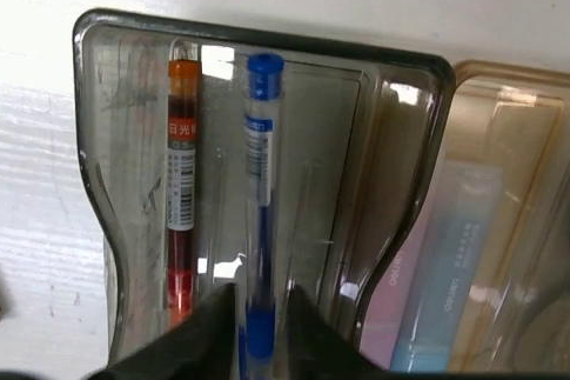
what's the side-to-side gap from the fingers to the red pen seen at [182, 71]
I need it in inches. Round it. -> Left by 1 inch
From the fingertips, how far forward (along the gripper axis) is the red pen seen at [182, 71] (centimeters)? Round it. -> 5 centimeters
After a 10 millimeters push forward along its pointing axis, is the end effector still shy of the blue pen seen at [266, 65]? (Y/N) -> Y
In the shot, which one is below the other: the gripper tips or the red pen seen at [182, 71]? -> The gripper tips
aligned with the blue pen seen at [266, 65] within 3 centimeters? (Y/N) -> N
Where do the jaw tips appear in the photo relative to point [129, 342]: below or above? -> Above
